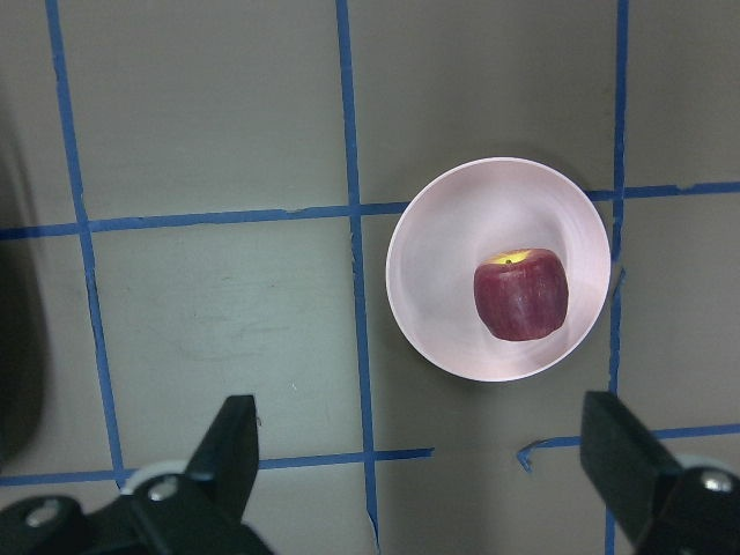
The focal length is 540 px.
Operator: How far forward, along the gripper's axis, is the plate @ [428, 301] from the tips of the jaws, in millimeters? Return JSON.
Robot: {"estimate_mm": 328}
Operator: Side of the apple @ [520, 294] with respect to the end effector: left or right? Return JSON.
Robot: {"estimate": "right"}
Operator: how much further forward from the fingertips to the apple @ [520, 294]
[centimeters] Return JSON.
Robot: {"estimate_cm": 26.2}
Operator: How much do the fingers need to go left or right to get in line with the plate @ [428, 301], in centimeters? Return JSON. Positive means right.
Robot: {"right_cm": 2.6}
